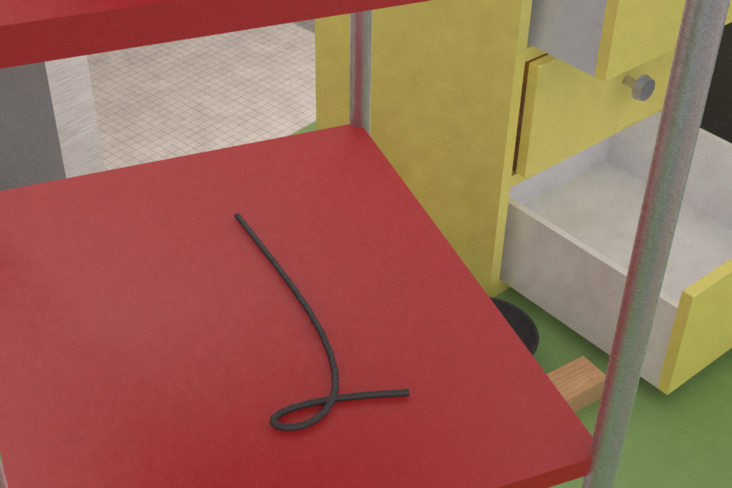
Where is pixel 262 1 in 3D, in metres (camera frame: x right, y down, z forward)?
(-0.034, -0.079, 0.351)

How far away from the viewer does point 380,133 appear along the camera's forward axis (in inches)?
47.18

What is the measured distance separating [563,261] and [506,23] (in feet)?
0.82

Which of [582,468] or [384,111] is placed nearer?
[582,468]

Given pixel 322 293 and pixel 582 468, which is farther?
pixel 322 293

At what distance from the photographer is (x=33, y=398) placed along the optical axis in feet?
2.00

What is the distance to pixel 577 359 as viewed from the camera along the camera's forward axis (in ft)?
3.47

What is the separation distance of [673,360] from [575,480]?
15.0cm

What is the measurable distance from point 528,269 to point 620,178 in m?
0.27

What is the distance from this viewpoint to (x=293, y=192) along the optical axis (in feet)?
2.54

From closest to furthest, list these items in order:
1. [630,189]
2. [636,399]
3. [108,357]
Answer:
1. [108,357]
2. [636,399]
3. [630,189]

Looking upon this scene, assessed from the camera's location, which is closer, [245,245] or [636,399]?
[245,245]

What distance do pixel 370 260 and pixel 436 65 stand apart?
16.31 inches

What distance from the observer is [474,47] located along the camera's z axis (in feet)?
3.35

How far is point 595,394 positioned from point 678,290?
0.19 meters

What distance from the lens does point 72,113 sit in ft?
7.10

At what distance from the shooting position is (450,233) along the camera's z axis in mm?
1170

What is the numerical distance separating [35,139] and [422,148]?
1.32 m

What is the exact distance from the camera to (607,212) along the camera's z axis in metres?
1.27

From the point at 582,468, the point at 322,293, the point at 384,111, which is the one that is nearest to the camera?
the point at 582,468

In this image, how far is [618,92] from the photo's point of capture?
3.638 ft

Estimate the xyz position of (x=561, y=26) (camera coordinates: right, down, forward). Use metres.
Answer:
(0.174, -0.194, 0.956)

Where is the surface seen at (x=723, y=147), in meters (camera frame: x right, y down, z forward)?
(0.401, -0.108, 1.207)
